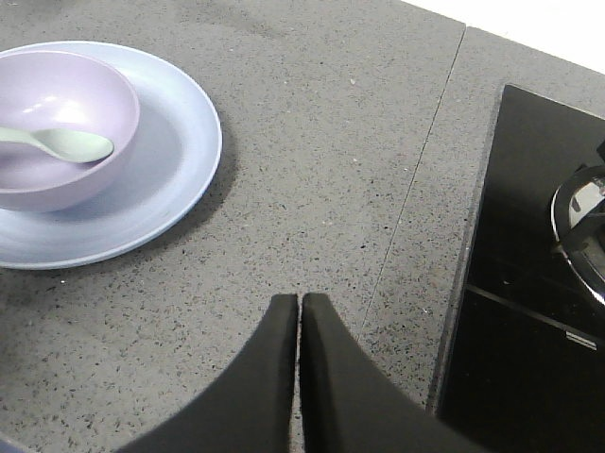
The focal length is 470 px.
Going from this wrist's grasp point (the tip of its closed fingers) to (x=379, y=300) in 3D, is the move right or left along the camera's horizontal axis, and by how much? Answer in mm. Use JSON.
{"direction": "right", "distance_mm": 53}

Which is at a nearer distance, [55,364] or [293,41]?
[55,364]

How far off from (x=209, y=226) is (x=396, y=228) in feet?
0.47

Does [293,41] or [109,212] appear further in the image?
[293,41]

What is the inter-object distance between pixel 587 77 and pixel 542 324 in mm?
352

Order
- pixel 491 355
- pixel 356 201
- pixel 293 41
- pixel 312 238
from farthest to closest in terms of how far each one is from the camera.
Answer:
pixel 293 41
pixel 356 201
pixel 312 238
pixel 491 355

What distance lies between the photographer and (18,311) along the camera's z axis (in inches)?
11.22

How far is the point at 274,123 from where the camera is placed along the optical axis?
420 millimetres

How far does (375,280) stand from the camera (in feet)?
1.11

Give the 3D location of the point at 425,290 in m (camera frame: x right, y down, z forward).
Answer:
(0.088, 0.057, 0.341)

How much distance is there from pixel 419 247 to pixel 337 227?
65mm

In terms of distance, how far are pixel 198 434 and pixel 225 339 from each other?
0.24 m

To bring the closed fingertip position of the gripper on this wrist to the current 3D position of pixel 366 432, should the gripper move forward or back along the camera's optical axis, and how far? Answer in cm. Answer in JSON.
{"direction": "back", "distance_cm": 5.8}

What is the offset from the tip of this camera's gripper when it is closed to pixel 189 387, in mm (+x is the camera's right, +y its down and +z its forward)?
(-67, 73, 155)

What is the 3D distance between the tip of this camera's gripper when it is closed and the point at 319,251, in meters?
0.23

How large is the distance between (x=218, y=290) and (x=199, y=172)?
0.09 meters

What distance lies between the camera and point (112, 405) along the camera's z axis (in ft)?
0.86

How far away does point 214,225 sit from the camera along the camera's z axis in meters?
0.34

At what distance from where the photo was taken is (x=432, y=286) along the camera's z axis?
1.128 ft

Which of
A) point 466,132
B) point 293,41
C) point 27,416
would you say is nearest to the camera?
point 27,416

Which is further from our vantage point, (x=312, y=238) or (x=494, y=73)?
(x=494, y=73)

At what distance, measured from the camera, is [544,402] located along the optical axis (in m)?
0.30

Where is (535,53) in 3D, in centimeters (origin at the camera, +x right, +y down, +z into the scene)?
(27.2, -18.7, 55.9)

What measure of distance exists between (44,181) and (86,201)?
0.117ft

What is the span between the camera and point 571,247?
36.4 cm

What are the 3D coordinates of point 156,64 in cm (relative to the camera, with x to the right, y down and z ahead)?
(-12.6, -12.5, 40.1)

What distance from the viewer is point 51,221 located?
0.32 m
